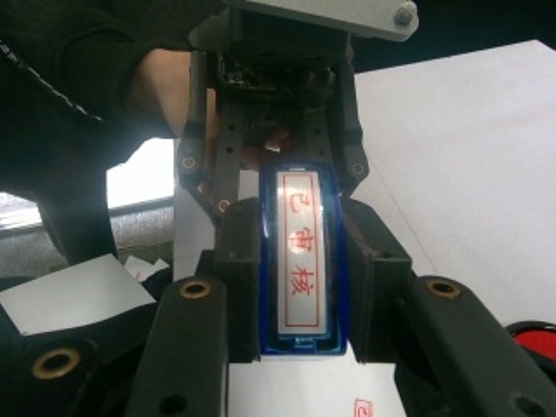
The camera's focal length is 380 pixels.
[INFO] depth of point (296,336): 3.1 inches.
[INFO] point (112,32) range from camera: 10.0 inches.
[INFO] distance from camera to point (237,346): 2.9 inches.
[INFO] point (261,47) ↔ point (296,336) distance: 4.0 inches.
[INFO] camera proximity point (155,212) vs point (261,47): Point (261,47).
[INFO] range to point (381,150): 15.3 inches.
[INFO] point (134,223) camera distance: 50.5 inches.
[INFO] est. distance point (237,346) to point (134,223): 51.3 inches.
